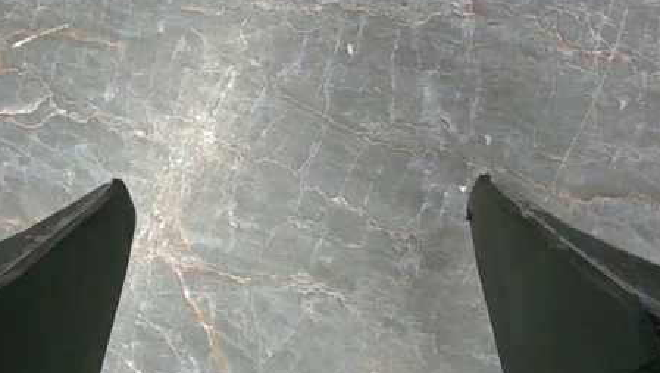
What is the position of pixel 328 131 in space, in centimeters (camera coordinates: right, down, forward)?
(-0.1, -2.5, 29.0)

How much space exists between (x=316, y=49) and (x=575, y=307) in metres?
0.212

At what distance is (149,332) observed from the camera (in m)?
0.310

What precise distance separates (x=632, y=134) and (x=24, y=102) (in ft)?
0.936

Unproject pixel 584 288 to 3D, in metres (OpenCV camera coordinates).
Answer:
(0.036, 0.014, 0.092)

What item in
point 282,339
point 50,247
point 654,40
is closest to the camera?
point 50,247

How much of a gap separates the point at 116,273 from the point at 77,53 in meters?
0.203

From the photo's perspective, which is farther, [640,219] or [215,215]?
[215,215]

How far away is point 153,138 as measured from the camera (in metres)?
0.302

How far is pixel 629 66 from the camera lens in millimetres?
269

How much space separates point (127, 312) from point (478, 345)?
165mm

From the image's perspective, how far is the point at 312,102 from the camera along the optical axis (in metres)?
0.290

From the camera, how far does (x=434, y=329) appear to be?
290 mm

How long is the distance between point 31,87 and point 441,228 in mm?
212

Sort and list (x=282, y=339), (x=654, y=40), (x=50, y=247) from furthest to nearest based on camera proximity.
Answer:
(x=282, y=339)
(x=654, y=40)
(x=50, y=247)

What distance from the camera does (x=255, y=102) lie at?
0.294 m

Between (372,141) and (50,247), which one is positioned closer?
(50,247)

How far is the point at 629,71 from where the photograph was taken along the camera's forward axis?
0.269 meters

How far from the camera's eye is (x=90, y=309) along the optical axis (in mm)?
121

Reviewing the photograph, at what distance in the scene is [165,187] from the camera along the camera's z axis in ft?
0.994

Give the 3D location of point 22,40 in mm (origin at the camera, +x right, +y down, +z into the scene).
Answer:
(-155, -74, 309)

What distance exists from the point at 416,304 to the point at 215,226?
3.89 inches

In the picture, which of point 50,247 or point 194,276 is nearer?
point 50,247
